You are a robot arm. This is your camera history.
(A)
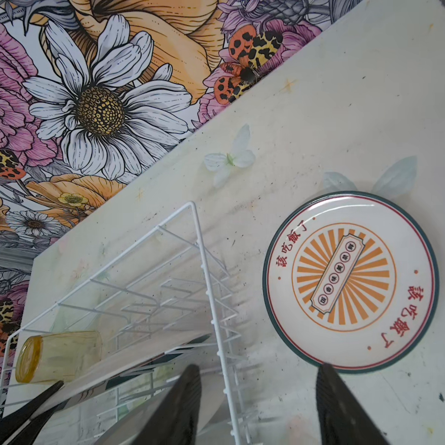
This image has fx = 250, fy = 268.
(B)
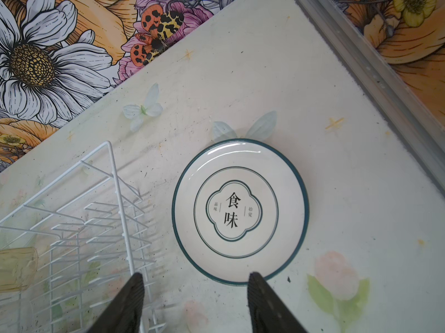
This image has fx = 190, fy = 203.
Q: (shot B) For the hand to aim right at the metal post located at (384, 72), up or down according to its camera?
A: up
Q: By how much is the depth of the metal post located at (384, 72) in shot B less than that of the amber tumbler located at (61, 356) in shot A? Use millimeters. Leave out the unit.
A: 110
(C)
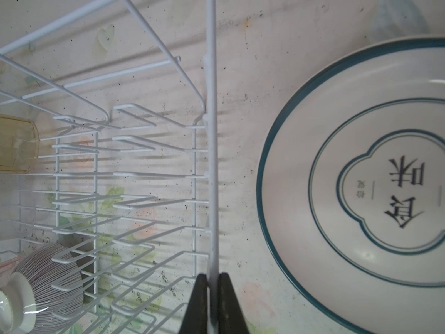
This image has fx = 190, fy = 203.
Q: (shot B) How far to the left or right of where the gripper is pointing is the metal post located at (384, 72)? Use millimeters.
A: right by 283
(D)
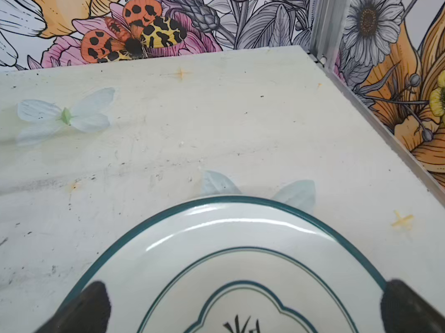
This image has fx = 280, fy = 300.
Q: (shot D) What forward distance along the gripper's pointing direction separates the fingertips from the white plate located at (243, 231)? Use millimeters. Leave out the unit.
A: 73
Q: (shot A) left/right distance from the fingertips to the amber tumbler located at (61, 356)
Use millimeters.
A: left by 302
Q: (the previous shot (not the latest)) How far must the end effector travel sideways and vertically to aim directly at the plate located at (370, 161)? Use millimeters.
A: right by 118, up by 35
